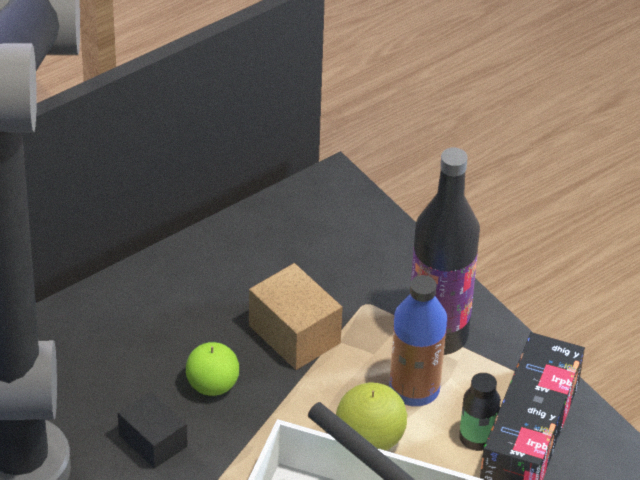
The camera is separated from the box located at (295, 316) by 9 feet.
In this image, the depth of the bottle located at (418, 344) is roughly 9 feet.
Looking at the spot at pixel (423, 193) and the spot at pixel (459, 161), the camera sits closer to the spot at pixel (459, 161).
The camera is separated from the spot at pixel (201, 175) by 10 feet.
